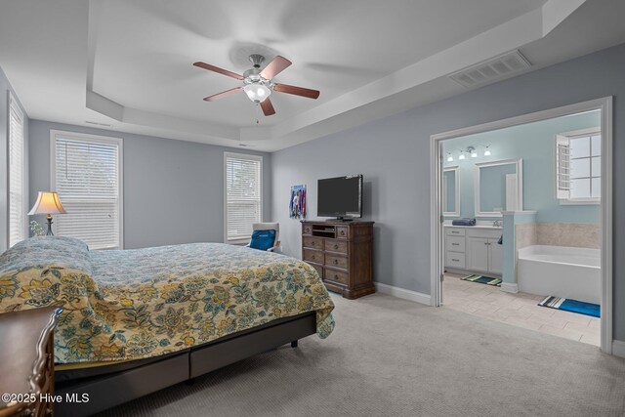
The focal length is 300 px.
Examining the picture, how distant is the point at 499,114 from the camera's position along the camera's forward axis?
3113 mm

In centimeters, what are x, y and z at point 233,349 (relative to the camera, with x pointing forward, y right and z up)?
(213, -55, -99)

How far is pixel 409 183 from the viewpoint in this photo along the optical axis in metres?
3.98

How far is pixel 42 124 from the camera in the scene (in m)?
4.17

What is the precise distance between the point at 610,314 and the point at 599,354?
341mm

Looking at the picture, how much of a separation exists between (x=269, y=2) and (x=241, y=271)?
6.60 feet

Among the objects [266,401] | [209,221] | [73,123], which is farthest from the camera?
[209,221]

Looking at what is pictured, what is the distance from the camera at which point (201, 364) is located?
200cm

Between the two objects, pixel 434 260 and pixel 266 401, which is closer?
pixel 266 401

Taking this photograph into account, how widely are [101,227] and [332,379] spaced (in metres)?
4.28

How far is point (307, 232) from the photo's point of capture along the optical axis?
4867mm

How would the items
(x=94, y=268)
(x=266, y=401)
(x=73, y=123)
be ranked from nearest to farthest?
1. (x=266, y=401)
2. (x=94, y=268)
3. (x=73, y=123)

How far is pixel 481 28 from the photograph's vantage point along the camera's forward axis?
2.61 metres

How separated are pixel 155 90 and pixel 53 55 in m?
1.31

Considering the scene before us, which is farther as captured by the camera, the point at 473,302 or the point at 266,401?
the point at 473,302

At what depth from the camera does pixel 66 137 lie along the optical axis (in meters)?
4.35

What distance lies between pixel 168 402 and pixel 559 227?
18.1 ft

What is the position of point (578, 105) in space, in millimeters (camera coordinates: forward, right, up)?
(2609, 2299, 886)

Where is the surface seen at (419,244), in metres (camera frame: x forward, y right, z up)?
(3.86, 1.37, -0.46)

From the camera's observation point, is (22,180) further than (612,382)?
Yes

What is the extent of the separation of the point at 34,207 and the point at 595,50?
18.6 ft

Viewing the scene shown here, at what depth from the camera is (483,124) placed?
322 cm

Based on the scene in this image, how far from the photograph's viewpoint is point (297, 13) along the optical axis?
2.37m
